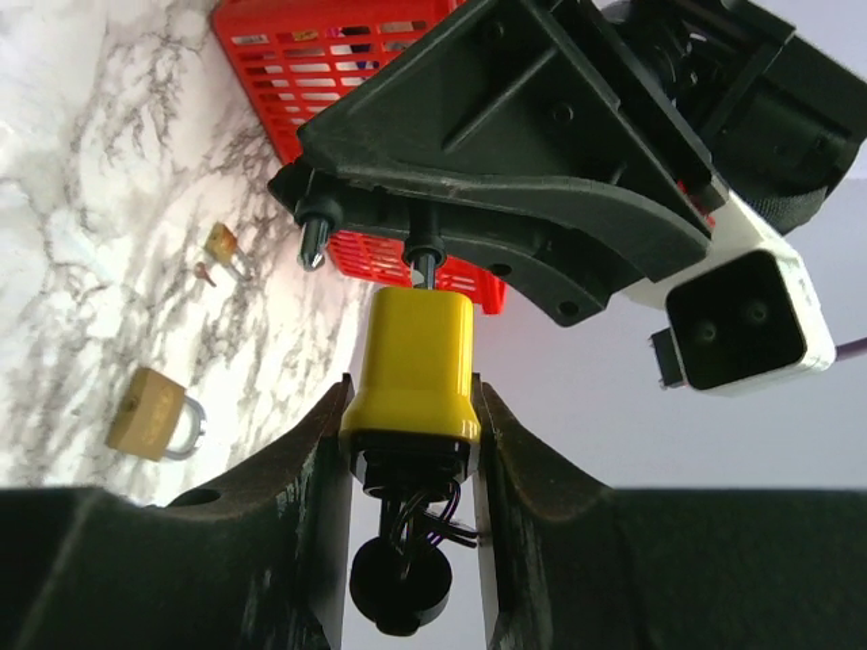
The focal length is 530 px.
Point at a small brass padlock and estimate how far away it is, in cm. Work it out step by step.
Pixel: (155, 400)
Endpoints: (145, 458), (176, 382)
Apparent size = sqrt((176 - 145)^2 + (458 - 382)^2) = 82 px
True size ≈ 6.5 cm
Depth = focal length * true size / apparent size = 530 * 6.5 / 82 = 42.0 cm
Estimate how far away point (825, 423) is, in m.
0.663
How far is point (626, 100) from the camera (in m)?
0.166
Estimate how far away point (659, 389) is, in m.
0.738
